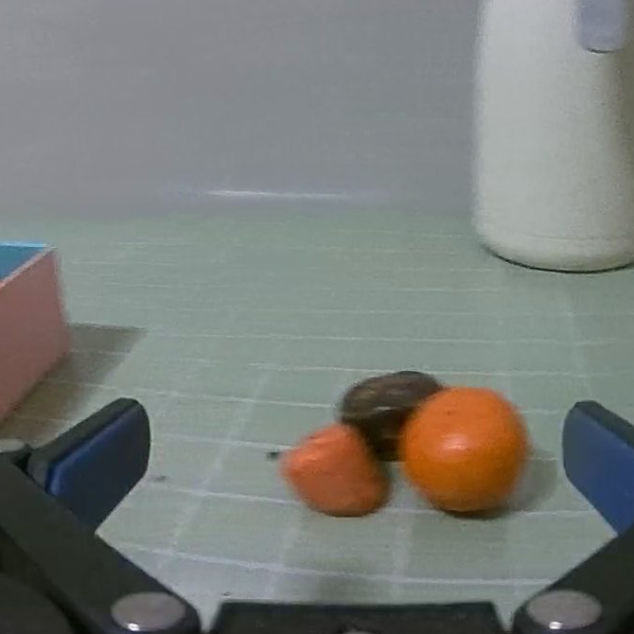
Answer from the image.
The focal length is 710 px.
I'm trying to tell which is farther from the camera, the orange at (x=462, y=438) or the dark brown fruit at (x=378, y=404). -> dark brown fruit
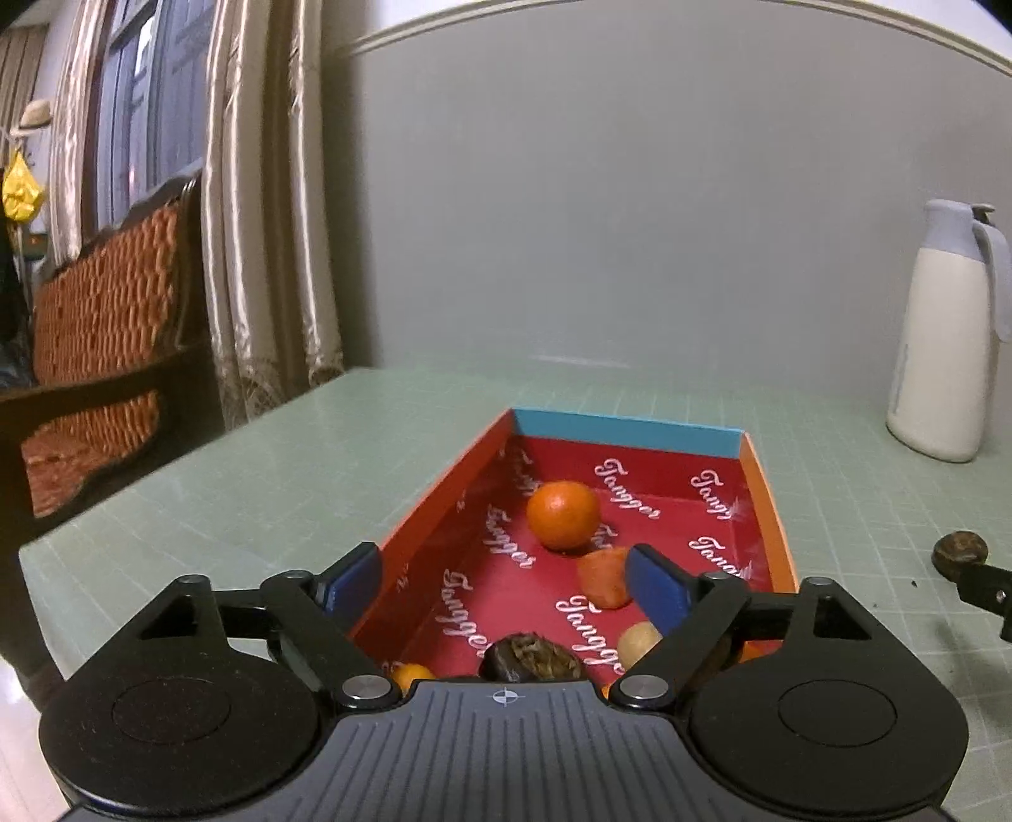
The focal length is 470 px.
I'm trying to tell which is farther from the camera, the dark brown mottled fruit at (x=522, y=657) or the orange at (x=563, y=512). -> orange
